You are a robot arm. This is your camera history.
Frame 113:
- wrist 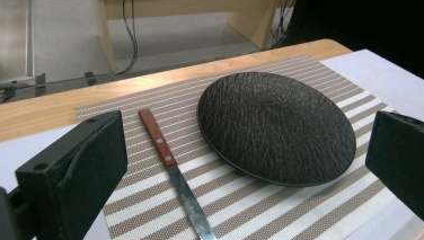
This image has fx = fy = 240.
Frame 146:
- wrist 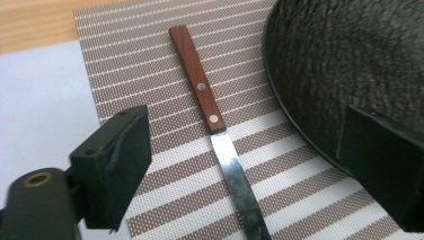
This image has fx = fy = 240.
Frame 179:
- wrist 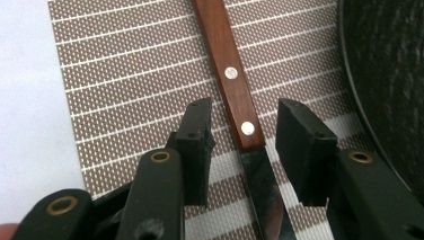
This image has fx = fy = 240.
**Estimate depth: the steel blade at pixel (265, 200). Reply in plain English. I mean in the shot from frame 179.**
The steel blade at pixel (265, 200) has a depth from the camera of 0.109 m.

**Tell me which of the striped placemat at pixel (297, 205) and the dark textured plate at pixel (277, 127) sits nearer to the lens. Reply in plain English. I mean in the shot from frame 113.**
Of the dark textured plate at pixel (277, 127) and the striped placemat at pixel (297, 205), the one nearer the lens is the striped placemat.

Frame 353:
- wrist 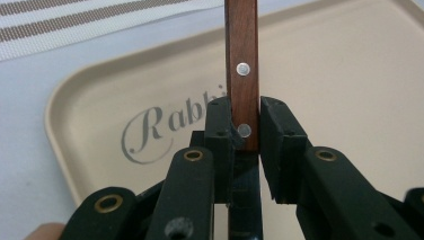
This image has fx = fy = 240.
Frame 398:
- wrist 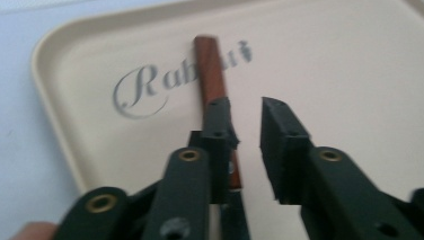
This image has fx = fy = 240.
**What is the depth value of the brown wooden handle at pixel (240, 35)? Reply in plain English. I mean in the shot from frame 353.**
The brown wooden handle at pixel (240, 35) lies at roughly 0.103 m from the camera.

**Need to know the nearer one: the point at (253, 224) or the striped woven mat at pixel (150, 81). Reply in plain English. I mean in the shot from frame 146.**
Looking at the point at (253, 224) and the striped woven mat at pixel (150, 81), the camera sits closer to the point at (253, 224).

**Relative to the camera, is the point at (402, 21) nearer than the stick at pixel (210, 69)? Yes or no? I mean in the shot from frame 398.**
No.

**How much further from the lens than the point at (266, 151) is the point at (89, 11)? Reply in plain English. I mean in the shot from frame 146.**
The point at (89, 11) is farther from the camera than the point at (266, 151) by 0.033 m.

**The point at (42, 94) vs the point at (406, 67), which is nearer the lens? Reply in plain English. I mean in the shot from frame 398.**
From the camera's viewpoint, the closer of the point at (42, 94) and the point at (406, 67) is the point at (42, 94).

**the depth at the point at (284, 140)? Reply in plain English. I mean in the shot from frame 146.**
As far as I can tell, the point at (284, 140) is 0.186 m from the camera.

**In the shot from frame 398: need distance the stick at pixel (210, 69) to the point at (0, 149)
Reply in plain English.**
The distance from the stick at pixel (210, 69) to the point at (0, 149) is 0.110 m.

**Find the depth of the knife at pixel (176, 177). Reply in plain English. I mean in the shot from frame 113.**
The depth of the knife at pixel (176, 177) is 0.263 m.

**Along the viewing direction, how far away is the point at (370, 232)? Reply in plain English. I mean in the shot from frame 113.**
Along the camera's viewing axis, the point at (370, 232) is 0.243 m out.

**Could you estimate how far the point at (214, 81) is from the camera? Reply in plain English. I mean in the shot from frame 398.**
As far as I can tell, the point at (214, 81) is 0.146 m from the camera.

